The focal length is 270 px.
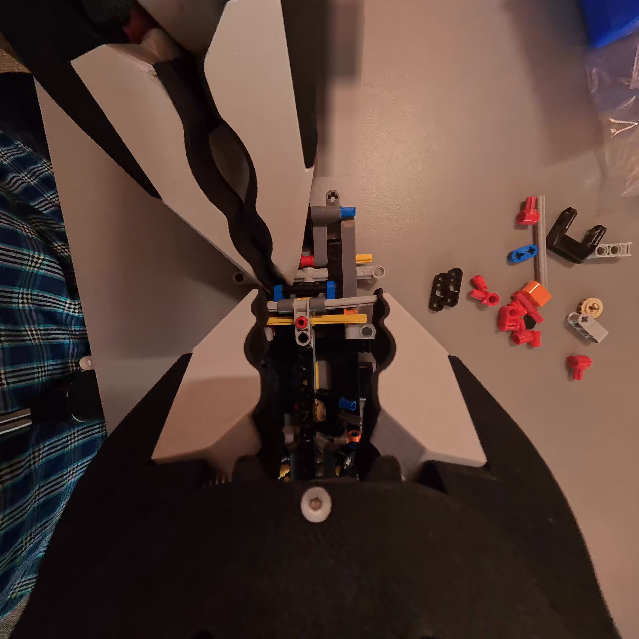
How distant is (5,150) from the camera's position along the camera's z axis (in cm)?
22.1

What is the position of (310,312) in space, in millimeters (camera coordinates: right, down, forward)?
(-5, -4, 133)

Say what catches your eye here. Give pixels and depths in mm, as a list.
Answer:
- blue pins (278, 290): 139 mm
- model (311, 345): 136 mm

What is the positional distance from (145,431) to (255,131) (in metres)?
0.094

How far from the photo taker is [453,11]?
148 millimetres

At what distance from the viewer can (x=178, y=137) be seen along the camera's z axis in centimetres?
8.8

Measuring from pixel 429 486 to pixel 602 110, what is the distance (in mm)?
227

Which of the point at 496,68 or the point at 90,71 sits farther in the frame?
the point at 496,68

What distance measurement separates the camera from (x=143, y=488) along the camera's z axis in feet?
0.181

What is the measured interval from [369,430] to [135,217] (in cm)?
17.5

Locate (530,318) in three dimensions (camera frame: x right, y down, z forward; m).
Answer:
(0.130, -0.001, 0.165)

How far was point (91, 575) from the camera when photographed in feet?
0.143

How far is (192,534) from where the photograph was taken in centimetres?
4.5

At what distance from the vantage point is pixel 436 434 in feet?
0.217

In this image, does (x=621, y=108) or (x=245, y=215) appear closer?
(x=245, y=215)

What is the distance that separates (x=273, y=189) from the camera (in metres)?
0.100

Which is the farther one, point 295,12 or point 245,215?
point 245,215
